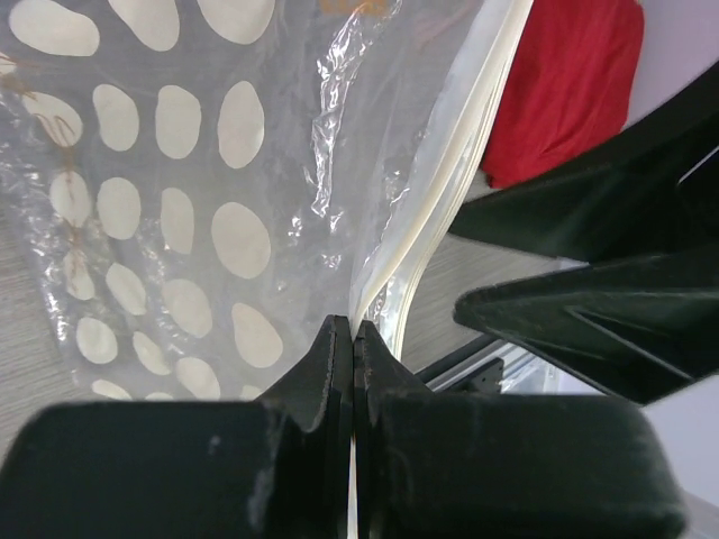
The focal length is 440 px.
Out of the point at x=598, y=32 and the point at x=695, y=210, the one further from the camera is the point at x=598, y=32.
The depth of the point at x=671, y=172 is 16.0 cm.
Looking through the camera, the point at x=701, y=30 is about 53.2 cm away.
Depth comparison of the point at x=44, y=485 and the point at x=610, y=63: the farther is the point at x=610, y=63.
Along the camera's viewing axis, the point at x=478, y=299 is 14.9 cm out.
Going straight from the point at x=44, y=485 to the point at x=701, y=30 covers 73.3 cm.
